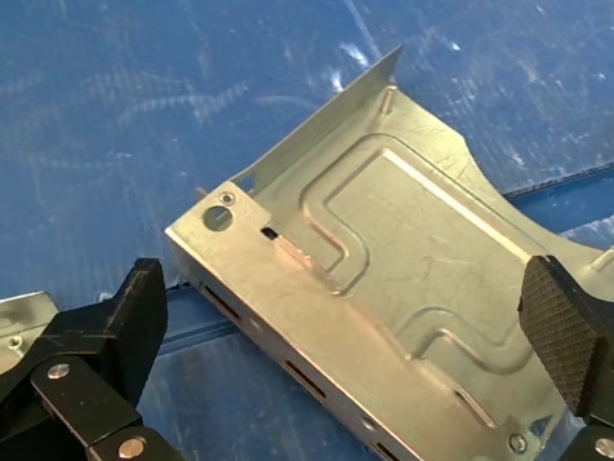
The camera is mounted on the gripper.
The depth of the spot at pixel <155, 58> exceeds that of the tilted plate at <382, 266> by 3.8 centimeters.
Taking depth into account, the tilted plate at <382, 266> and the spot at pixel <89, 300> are 9.2 centimeters apart.
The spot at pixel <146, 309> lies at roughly 13.9 centimeters from the camera.
